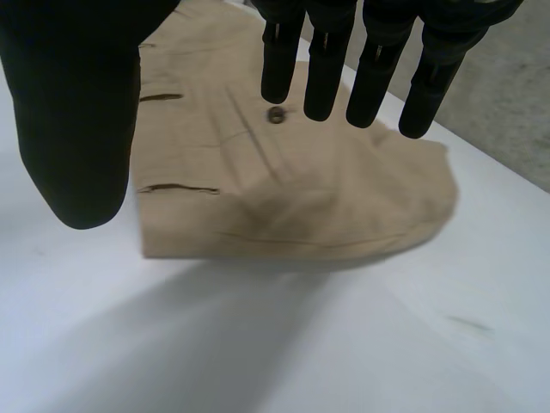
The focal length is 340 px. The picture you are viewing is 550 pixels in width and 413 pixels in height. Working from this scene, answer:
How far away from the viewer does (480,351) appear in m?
0.26

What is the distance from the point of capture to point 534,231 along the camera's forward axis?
436 millimetres

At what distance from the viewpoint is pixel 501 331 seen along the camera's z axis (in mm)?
276

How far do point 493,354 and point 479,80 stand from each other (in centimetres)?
55.3

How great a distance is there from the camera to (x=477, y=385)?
234 mm

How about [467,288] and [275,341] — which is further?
[467,288]

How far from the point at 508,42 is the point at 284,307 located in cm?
63.1

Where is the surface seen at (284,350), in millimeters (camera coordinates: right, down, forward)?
(8, 96, 220)

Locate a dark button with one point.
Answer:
(276, 114)

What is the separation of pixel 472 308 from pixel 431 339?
6.3cm

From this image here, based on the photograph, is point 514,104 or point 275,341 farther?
point 514,104

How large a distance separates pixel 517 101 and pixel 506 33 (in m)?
0.12

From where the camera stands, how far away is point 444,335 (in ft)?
0.84

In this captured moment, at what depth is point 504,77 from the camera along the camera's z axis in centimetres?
60.3

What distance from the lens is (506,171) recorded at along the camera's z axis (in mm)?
621

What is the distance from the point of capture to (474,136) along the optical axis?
669 mm

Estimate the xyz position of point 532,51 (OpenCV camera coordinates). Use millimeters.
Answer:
(439, -257, 566)

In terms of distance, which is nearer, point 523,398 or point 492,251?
point 523,398
